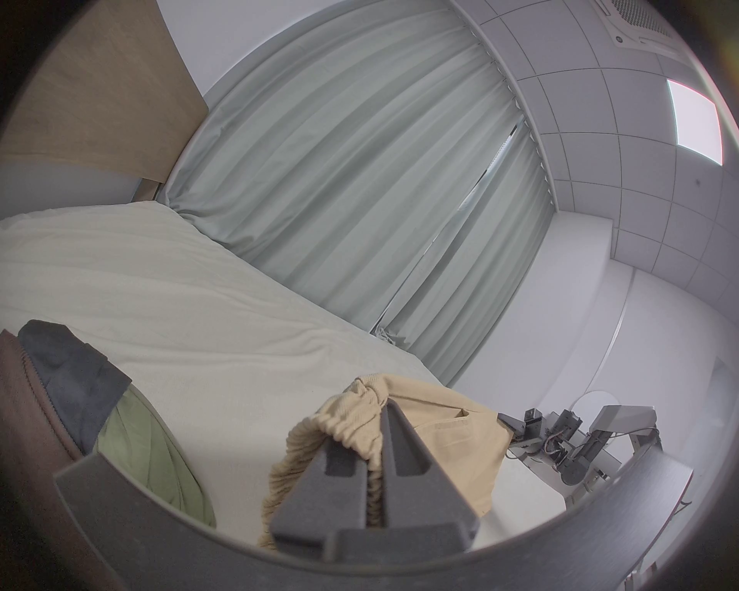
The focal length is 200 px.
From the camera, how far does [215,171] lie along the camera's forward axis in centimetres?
66.5

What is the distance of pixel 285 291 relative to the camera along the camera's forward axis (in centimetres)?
92.3

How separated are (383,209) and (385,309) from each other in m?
0.647

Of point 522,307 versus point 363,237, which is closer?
point 363,237

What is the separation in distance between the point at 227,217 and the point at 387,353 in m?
1.107

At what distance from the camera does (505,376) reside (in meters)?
1.749

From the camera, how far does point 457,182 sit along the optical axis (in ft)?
3.948

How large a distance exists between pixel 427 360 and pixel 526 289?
141.5 cm

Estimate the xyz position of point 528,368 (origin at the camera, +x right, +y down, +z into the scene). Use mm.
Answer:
(1646, 754, 1650)

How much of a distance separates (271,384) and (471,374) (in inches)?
85.80

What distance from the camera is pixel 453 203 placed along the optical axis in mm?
1243

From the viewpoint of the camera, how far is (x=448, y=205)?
1232 millimetres

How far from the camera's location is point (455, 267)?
4.595 feet

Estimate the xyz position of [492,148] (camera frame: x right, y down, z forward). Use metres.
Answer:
(0.985, -1.181, 1.208)

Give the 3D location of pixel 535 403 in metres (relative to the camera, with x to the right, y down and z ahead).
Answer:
(1.719, 1.116, 1.526)

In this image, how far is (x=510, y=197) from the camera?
1.418 m

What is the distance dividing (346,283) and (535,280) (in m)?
2.135

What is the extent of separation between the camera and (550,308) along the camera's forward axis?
5.506 feet

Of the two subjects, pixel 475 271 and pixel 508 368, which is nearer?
pixel 475 271

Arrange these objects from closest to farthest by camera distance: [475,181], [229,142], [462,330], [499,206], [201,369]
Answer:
1. [201,369]
2. [229,142]
3. [475,181]
4. [499,206]
5. [462,330]

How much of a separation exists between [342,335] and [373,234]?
586 mm

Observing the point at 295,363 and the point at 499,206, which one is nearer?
the point at 295,363

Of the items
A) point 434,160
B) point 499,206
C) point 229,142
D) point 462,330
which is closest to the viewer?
point 229,142
